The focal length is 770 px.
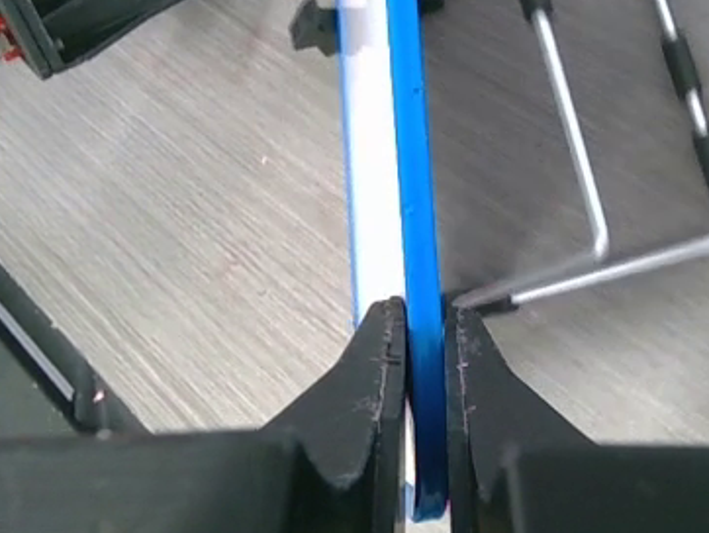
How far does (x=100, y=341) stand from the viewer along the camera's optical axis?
1.610ft

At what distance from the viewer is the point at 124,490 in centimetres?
3.5

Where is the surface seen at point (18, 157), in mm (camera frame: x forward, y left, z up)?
(532, 220, 73)

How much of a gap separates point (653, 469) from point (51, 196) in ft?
1.725

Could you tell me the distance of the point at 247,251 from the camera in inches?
16.78

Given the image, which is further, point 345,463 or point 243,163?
point 243,163

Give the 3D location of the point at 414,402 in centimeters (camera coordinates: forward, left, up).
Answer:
(11.8, -0.9, -2.1)

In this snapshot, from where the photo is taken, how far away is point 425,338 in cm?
12.1

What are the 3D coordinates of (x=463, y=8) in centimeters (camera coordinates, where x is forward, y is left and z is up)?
(35.2, -5.1, 12.1)

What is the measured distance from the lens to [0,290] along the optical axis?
549 millimetres

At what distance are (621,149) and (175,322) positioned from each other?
27.0 cm

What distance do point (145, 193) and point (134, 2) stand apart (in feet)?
0.459

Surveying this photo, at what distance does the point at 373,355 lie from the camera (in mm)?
111

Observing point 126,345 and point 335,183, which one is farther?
point 126,345

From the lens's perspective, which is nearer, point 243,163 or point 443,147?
point 443,147

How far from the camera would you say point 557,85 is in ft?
1.077

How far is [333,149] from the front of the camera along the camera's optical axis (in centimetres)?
39.4

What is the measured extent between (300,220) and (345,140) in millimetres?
51

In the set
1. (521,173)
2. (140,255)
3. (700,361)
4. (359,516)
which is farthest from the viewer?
(140,255)

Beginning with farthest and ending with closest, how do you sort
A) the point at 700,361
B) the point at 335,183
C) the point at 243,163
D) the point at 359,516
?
the point at 243,163, the point at 335,183, the point at 700,361, the point at 359,516

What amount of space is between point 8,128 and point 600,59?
1.315ft

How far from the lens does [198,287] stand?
0.446m

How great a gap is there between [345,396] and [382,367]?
0.012 m
